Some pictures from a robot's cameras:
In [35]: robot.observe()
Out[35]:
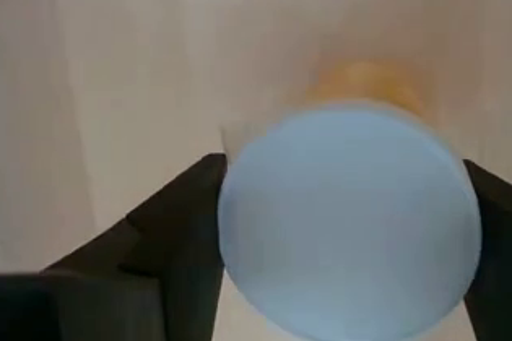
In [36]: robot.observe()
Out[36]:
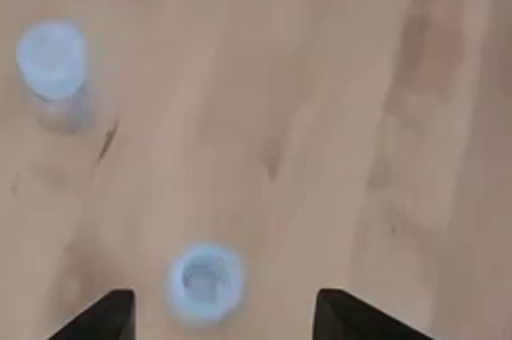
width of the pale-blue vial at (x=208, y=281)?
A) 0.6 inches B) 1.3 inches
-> B) 1.3 inches
